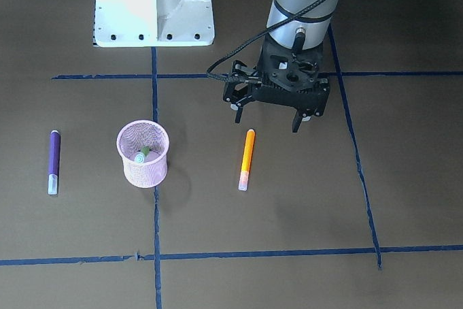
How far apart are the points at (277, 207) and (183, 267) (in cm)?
21.4
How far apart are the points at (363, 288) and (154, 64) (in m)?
0.614
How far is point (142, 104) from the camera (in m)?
0.965
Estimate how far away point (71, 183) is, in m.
0.887
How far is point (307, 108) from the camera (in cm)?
70.5
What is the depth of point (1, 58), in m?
0.998
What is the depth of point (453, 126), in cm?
98.1
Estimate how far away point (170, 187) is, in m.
0.887
